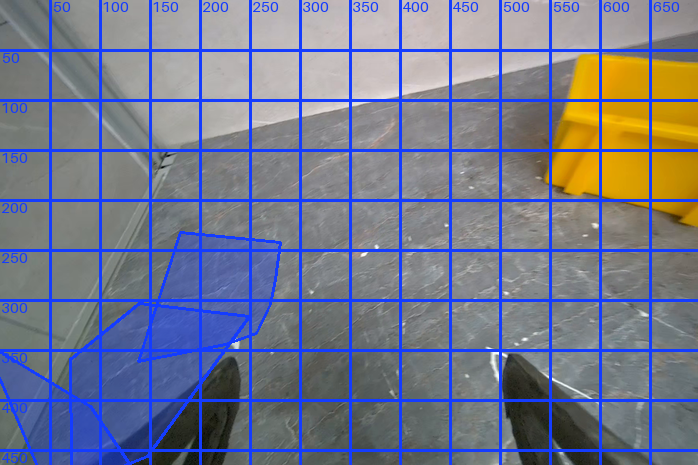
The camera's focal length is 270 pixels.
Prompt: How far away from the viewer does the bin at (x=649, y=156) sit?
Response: 0.217 meters

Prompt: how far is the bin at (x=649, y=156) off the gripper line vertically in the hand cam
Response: up 0.039 meters

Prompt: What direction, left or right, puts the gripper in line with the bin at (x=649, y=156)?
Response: right

